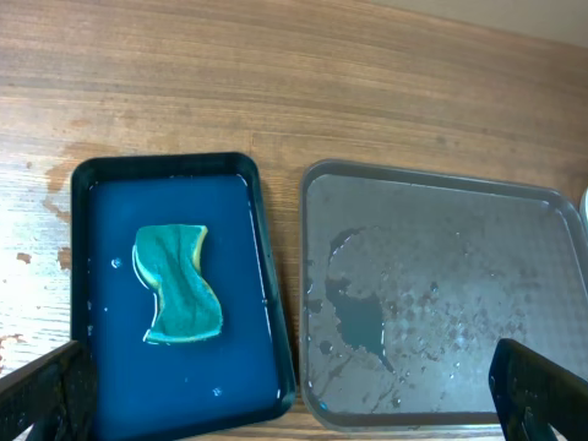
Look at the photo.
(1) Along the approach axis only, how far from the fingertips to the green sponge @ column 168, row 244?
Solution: Around 26.8 centimeters to go.
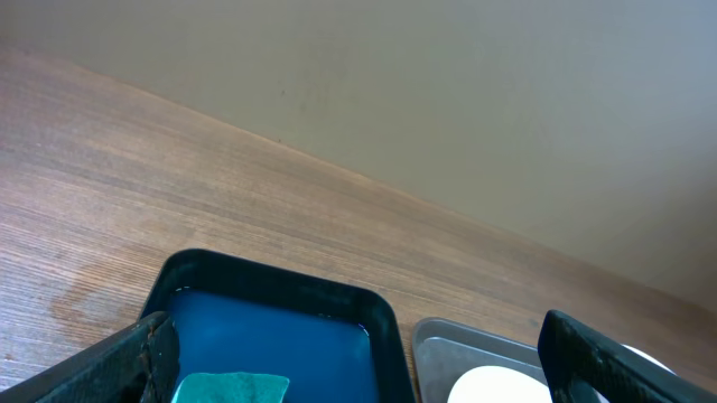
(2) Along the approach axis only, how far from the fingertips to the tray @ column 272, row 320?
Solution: Around 15.6 centimeters to go.
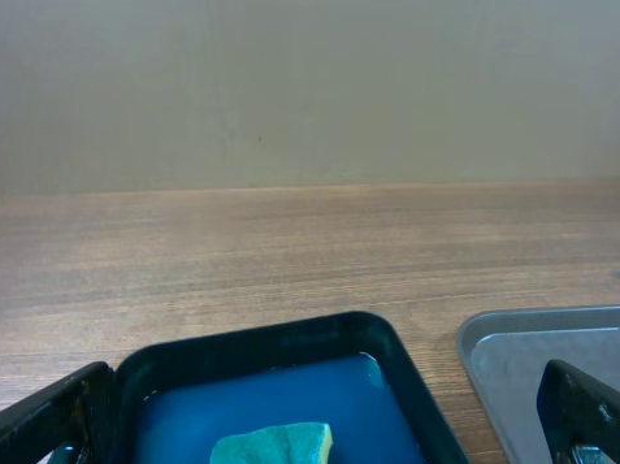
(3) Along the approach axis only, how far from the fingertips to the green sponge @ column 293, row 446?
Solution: Around 8.5 centimeters to go.
